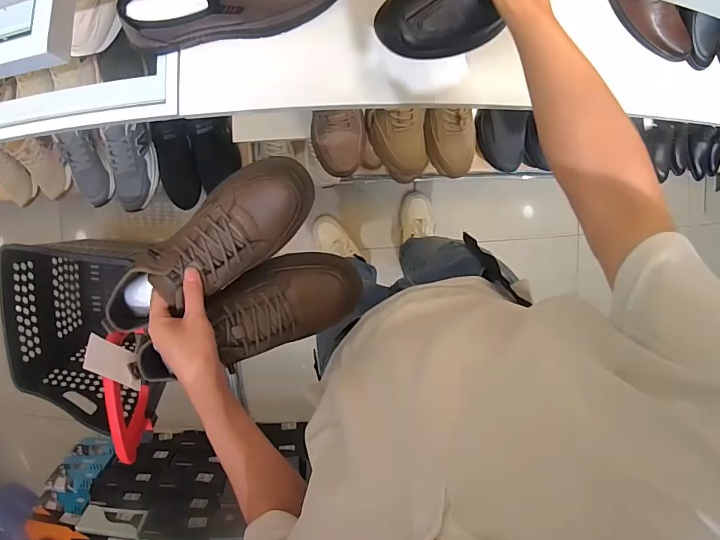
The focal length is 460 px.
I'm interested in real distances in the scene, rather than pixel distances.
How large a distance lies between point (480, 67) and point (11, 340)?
3.725ft

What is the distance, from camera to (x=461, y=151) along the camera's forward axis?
2.786 ft

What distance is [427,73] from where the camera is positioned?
51.8cm

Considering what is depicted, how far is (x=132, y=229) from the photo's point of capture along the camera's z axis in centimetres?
129.9

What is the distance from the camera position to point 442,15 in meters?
0.39

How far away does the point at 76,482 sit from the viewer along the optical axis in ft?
3.65

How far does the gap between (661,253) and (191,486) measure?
1.26 m

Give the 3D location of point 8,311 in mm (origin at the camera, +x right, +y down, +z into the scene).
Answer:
(-829, 119, 858)

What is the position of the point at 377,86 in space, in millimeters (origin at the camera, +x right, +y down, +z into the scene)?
(21, -217, 519)

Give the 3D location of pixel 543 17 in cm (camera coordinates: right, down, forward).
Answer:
(15.5, -21.0, 32.5)

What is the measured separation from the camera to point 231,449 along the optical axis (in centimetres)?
42.8

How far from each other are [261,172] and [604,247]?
1.132ft

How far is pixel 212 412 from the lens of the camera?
0.42m

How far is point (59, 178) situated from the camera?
0.94 m

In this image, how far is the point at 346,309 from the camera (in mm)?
535

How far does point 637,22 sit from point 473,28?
31.9cm
